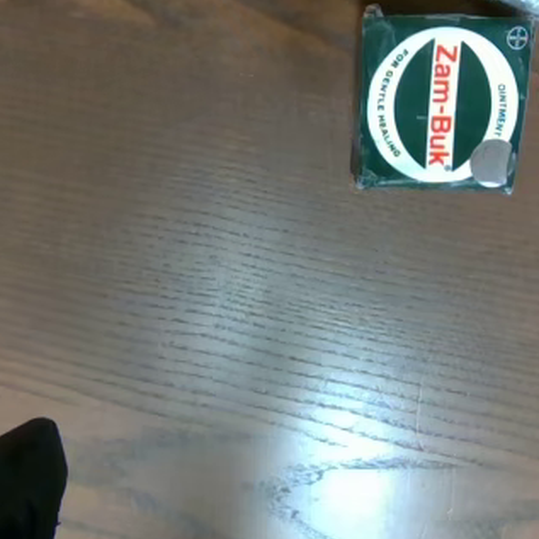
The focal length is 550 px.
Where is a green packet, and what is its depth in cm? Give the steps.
Pixel: (444, 85)
Opposite edges: (438, 187), (448, 15)
Apparent size = sqrt((448 - 438)^2 + (187 - 15)^2) = 172 px
Actual size ≈ 6.0 cm
Depth = focal length * actual size / apparent size = 550 * 6.0 / 172 = 19.2 cm
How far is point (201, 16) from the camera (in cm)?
21.7
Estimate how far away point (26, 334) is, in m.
0.258
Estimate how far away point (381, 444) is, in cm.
26.9
